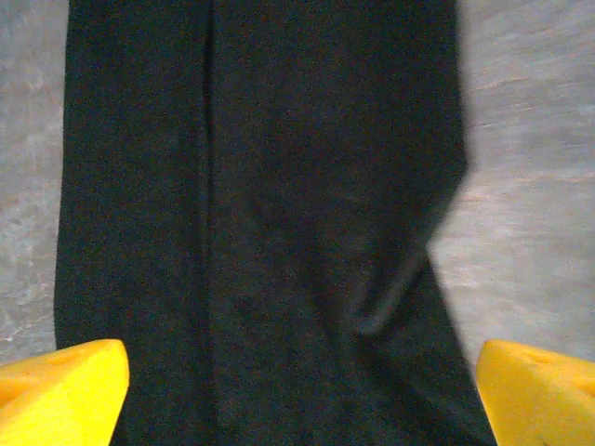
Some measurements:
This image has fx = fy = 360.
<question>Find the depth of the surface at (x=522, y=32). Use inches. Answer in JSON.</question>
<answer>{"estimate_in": 7.2}</answer>
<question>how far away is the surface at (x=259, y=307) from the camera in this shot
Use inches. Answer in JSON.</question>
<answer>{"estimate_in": 7.5}</answer>
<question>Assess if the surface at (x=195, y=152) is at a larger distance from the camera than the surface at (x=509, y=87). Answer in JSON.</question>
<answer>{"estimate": true}</answer>
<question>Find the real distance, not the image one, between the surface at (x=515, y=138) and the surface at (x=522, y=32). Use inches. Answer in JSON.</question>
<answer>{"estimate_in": 2.2}</answer>
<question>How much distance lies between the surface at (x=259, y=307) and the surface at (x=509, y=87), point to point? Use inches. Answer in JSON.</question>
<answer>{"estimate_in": 6.6}</answer>
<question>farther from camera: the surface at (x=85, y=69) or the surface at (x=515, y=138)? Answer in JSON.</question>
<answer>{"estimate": "surface at (x=85, y=69)"}</answer>
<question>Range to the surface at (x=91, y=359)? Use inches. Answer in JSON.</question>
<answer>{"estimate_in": 3.1}</answer>
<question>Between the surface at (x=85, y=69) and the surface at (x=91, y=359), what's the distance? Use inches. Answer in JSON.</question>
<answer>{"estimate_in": 8.9}</answer>
